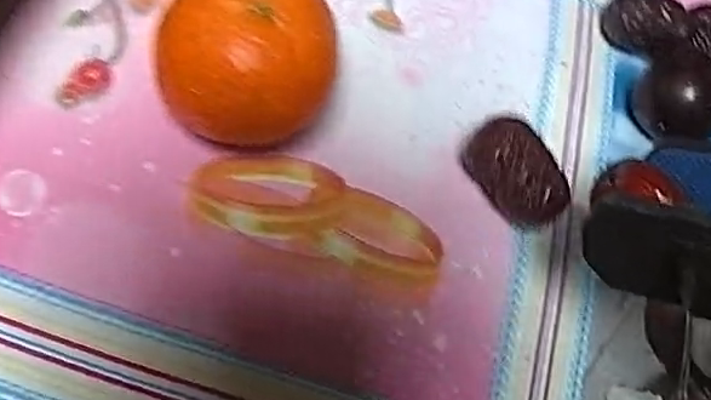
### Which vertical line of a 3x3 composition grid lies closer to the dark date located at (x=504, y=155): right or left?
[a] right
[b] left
[a] right

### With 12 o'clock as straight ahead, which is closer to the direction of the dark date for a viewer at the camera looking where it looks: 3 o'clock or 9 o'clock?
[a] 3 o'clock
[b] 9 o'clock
[a] 3 o'clock

